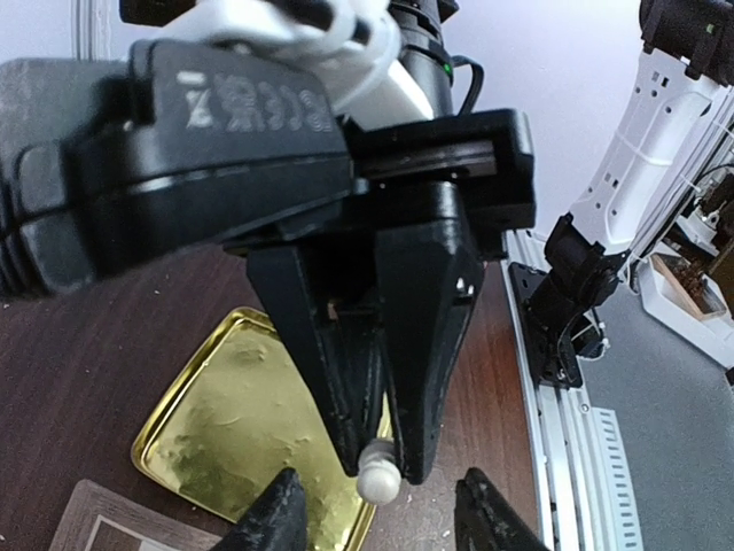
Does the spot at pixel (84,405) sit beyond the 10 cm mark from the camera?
Yes.
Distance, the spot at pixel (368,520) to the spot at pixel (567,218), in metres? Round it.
Roughly 0.33 m in a straight line.
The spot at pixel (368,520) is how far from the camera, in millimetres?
Around 245 mm.
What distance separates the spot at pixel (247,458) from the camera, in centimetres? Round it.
Maybe 26 cm.
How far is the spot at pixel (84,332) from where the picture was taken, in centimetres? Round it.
Roughly 28 cm.
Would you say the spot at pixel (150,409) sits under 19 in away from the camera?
Yes.
